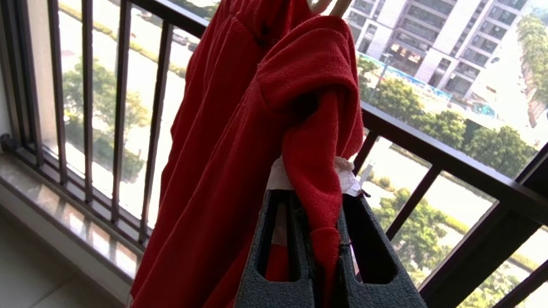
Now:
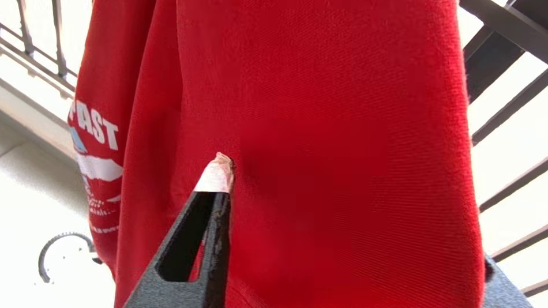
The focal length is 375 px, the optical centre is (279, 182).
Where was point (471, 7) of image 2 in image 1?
[481, 186]
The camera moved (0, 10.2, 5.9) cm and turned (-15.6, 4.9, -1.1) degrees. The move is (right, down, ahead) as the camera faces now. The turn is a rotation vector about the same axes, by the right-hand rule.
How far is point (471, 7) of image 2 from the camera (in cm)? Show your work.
In image 1: (481, 186)
Lens distortion: small
With the camera's turn undone = (481, 186) rotated by (15.6, -4.9, 1.1) degrees = (448, 87)
Disparity in y = 87 − 7 = 80 px
Pixels from centre = 87 − 182 = -95 px
Depth = (focal length × move down − pixels from centre × move ahead) ÷ disparity = (375 × 10.2 − (-95) × 5.9) ÷ 80 = (3825 − (-560.5)) ÷ 80 = 4385.5 ÷ 80 = 54.8 cm
